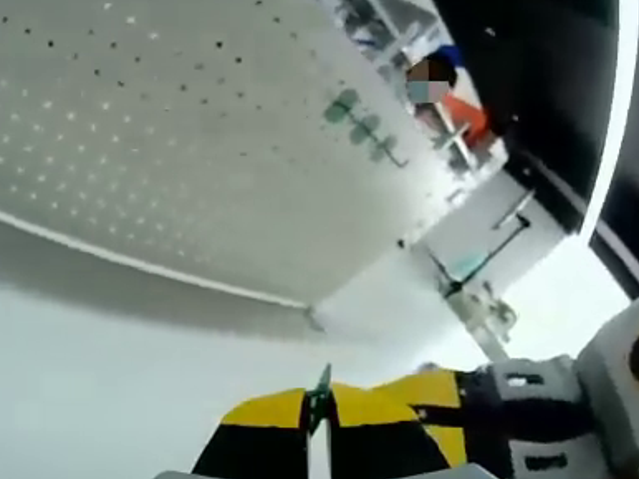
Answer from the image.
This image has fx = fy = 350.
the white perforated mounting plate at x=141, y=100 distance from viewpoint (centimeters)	27
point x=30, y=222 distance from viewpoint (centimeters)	29
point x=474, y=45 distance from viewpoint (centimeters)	306
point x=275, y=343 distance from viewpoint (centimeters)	53
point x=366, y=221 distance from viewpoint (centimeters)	56
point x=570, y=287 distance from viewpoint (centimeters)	451
